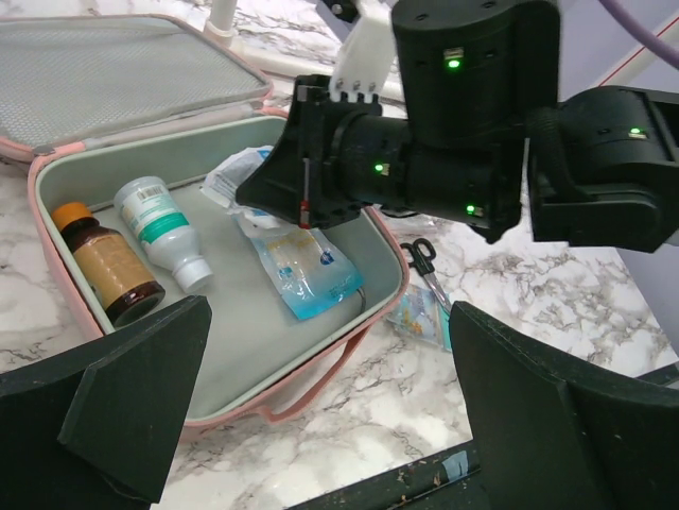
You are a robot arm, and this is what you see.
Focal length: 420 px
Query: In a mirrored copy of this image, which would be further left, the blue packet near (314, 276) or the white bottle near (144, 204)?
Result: the blue packet
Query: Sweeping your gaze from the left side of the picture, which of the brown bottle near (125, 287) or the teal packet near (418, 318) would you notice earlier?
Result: the brown bottle
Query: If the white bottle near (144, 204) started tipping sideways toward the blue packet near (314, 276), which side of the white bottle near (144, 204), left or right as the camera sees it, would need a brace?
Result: right
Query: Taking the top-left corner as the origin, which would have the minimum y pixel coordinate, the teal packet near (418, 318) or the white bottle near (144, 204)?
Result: the white bottle
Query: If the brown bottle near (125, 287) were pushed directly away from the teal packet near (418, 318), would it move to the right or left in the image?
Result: left
